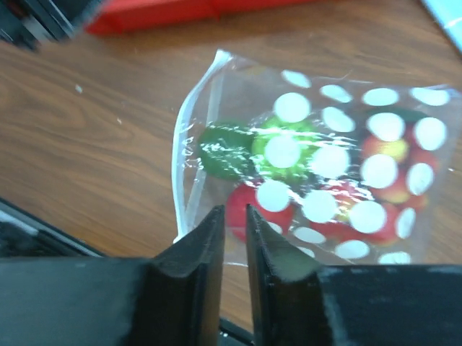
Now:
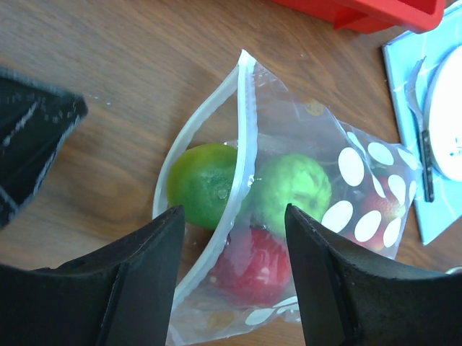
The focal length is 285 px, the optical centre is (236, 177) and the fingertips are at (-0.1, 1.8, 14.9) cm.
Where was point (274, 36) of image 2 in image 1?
[281, 30]
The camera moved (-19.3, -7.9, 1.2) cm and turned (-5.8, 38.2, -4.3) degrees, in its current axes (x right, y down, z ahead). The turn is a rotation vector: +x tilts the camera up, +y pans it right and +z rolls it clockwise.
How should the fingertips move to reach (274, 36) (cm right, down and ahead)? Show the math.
Same point in image 1: (281, 30)
Lens distortion: small
Without the rotation = (281, 30) rotated by (5.8, -38.2, 4.3) degrees = (88, -34)
Parallax in x = 88 - 274 = -186 px
Pixels from centre = 88 - 236 = -148 px
Depth = (focal length · move right - pixels from centre · move ahead) / parallax = (285 · (-19.3) - (-148) · 1.2) / (-186) = (-5500.5 - (-177.6)) / (-186) = -5322.9 / (-186) = 28.6 cm
Right of the camera ≈ 3.8 cm
Down from the camera ≈ -14.3 cm
From the fingertips = (right, down, depth) - fingertips = (3.8, -14.3, 28.6) - (-0.1, 1.8, 14.9) = (3.9, -16.1, 13.7) cm
Between the fingers? no
